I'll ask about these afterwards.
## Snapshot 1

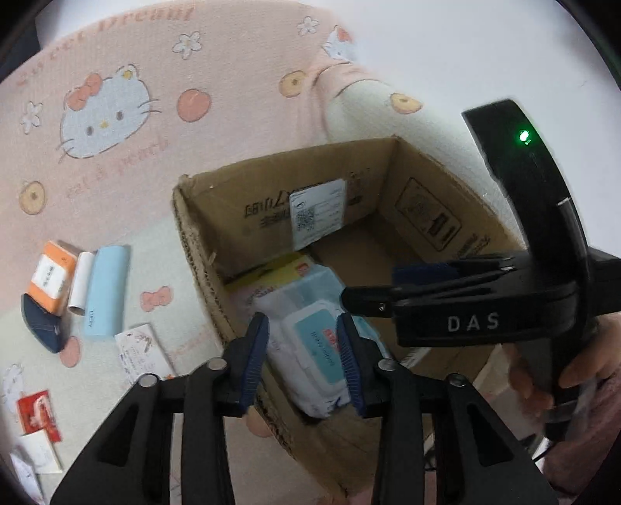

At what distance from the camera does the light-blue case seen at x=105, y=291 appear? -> Approx. 10.2 inches.
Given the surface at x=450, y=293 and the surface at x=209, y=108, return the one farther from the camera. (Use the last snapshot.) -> The surface at x=209, y=108.
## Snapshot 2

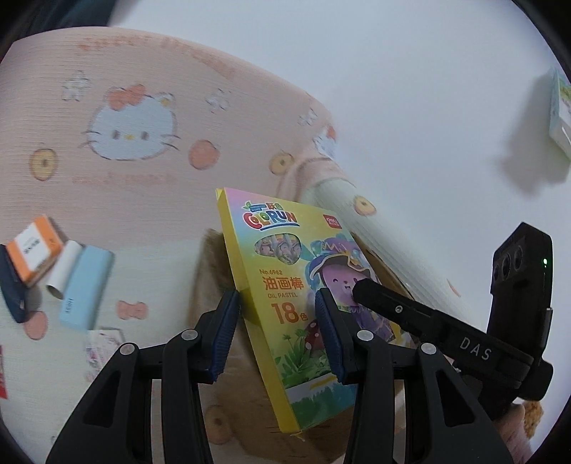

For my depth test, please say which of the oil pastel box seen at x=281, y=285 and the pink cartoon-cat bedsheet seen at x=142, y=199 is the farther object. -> The pink cartoon-cat bedsheet.
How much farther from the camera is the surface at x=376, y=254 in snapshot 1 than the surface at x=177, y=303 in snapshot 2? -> 2.0 inches.
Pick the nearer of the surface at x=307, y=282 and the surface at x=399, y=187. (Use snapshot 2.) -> The surface at x=307, y=282.
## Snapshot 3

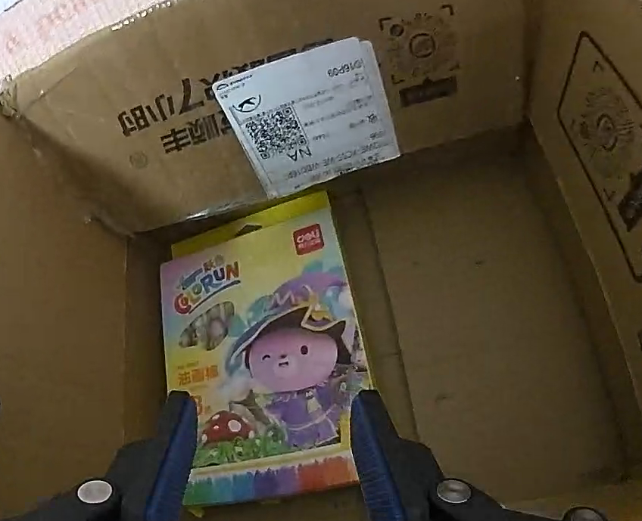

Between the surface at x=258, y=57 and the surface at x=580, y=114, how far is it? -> Approx. 6.1 inches.
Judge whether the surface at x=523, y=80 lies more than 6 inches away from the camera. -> Yes.
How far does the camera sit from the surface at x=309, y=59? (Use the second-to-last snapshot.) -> Approx. 18.5 inches.
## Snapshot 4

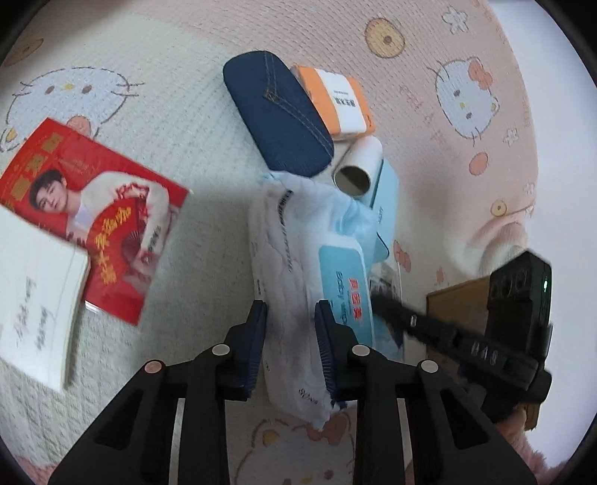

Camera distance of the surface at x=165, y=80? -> Approx. 5.5 inches.
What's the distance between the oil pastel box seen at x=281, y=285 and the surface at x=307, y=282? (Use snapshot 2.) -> Approx. 0.8 inches.
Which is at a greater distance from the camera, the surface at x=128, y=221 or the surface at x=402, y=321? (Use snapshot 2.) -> The surface at x=128, y=221.
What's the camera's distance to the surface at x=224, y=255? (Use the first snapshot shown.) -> Approx. 9.6 inches.
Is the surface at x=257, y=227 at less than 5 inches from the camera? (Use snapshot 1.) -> No.
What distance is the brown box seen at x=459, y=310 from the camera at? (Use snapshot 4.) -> Approx. 10.7 inches.
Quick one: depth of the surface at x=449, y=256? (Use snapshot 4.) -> Approx. 18.9 inches.
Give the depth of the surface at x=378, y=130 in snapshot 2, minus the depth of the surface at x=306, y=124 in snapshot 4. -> 12.9 inches.
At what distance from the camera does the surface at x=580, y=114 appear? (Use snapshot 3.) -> Approx. 7.5 inches.
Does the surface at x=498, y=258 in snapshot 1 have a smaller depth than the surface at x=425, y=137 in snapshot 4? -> Yes.
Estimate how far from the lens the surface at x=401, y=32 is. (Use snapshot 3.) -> Approx. 7.9 inches.
